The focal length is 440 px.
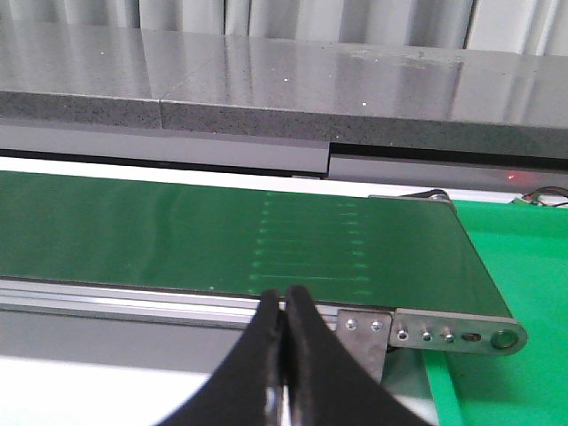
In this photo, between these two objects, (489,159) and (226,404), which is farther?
(489,159)

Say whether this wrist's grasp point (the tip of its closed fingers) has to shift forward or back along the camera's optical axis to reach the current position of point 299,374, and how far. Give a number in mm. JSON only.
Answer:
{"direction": "back", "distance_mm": 39}

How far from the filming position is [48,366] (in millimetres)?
313

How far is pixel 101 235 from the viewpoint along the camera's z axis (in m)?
0.332

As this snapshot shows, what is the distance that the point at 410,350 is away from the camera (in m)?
0.334

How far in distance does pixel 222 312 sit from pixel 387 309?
0.104 meters

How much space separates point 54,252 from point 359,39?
1017 mm

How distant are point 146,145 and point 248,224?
30.5cm

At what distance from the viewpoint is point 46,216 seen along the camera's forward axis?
0.353 m

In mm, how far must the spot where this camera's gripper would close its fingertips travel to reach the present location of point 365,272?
198

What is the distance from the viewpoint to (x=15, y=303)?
291 mm

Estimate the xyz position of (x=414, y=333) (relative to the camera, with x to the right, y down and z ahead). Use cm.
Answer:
(8.2, 8.1, 27.1)

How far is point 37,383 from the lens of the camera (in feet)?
0.982

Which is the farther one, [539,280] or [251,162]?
[251,162]

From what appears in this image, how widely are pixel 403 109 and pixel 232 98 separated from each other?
228mm

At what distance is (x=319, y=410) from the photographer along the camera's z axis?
0.064m

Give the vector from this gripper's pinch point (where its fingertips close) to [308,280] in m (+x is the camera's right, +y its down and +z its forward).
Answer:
(0.015, 0.020, 0.179)

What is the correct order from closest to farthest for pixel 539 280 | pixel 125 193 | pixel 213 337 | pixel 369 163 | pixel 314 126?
1. pixel 213 337
2. pixel 125 193
3. pixel 539 280
4. pixel 314 126
5. pixel 369 163

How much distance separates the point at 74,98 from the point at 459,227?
48.4 centimetres

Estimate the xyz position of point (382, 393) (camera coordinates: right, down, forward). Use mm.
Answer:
(16, 30, 69)

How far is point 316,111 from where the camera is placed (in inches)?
22.03

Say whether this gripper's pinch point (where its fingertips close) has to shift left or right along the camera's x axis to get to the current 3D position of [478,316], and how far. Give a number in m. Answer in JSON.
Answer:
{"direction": "right", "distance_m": 0.118}

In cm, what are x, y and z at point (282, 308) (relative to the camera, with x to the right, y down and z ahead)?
(0.0, 2.6, 10.7)

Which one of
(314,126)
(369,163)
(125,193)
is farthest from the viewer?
(369,163)

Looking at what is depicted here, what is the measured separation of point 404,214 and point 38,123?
0.495 m

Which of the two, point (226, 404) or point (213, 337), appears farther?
point (213, 337)

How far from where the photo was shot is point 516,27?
106.2 centimetres
